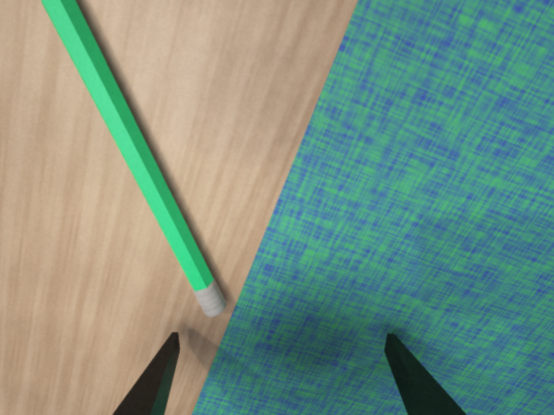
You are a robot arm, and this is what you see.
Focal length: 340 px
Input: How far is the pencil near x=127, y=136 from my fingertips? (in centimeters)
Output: approx 10.9 centimeters
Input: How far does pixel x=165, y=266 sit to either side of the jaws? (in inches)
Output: Probably 2.0 inches left.
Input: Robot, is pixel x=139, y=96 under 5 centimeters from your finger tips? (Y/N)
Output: N.
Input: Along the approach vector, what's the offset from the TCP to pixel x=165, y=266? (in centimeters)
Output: Something like 0.8 centimeters.
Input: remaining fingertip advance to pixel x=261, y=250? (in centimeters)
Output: Looks like 0.9 centimeters.
